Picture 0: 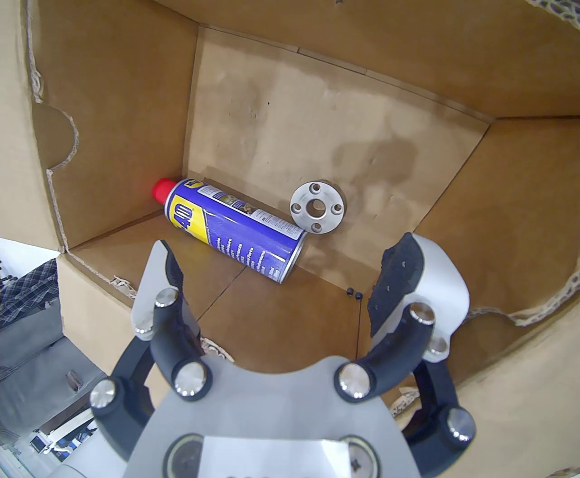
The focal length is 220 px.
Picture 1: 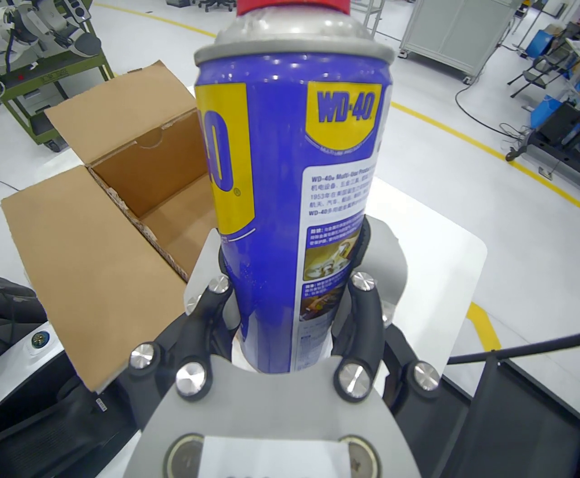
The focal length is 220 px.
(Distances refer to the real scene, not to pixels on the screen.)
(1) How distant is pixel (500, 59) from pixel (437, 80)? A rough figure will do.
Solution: 82 inches
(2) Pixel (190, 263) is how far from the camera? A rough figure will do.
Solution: 16 inches
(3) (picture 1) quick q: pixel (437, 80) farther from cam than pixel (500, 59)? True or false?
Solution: False
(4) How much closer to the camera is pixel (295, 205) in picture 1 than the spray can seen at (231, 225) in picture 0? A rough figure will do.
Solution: 6 inches
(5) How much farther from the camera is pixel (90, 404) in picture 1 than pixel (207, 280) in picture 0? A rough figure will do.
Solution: 13 inches
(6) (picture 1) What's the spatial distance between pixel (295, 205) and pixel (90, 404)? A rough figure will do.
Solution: 34 inches
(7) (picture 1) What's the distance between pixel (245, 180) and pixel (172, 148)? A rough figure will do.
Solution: 17 inches
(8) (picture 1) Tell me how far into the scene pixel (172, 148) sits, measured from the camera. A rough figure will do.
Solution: 17 inches
